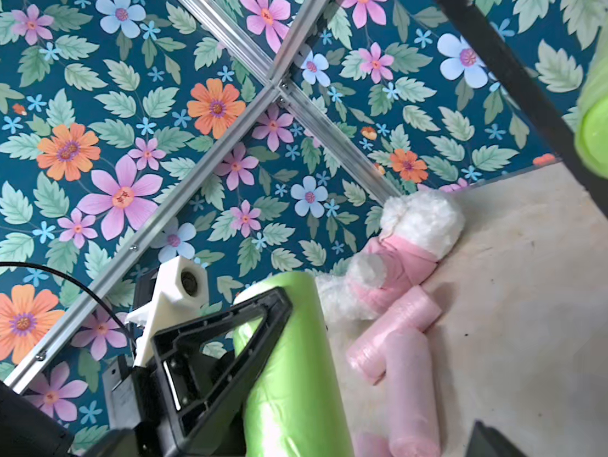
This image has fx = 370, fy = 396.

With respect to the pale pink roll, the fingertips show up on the left side of the frame.
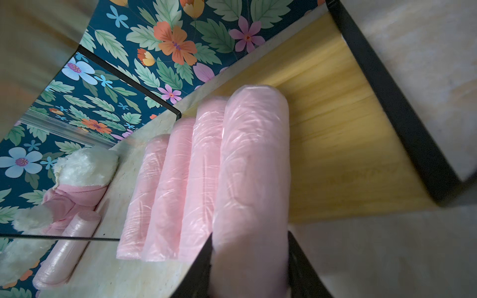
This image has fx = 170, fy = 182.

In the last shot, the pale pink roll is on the left.
